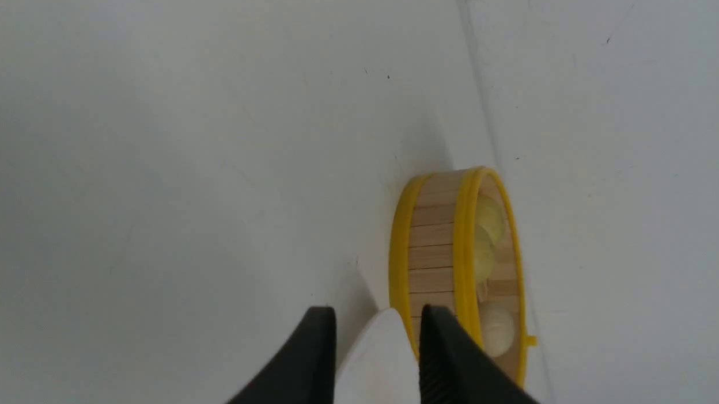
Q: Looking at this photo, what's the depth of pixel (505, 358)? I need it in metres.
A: 0.530 m.
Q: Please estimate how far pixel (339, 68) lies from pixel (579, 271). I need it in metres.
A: 0.715 m.
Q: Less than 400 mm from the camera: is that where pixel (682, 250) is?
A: No.
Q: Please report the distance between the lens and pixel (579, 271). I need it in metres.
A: 0.922 m.
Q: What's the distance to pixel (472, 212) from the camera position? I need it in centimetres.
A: 41.4 cm.
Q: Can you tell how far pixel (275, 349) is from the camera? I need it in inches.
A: 10.6 in.
